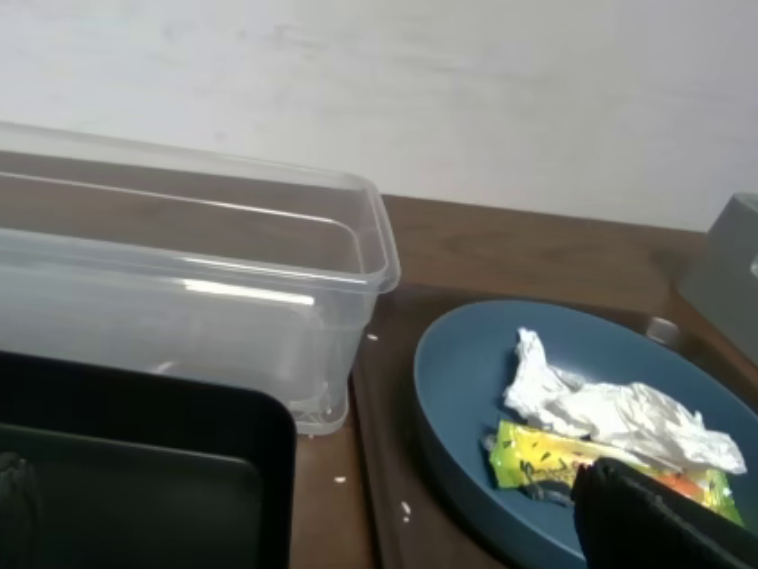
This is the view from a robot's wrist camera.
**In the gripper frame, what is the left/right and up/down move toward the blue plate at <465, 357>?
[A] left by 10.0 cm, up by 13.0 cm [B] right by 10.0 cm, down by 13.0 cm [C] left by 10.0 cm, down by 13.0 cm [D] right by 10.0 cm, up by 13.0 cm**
B

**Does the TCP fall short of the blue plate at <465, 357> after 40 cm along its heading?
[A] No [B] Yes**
A

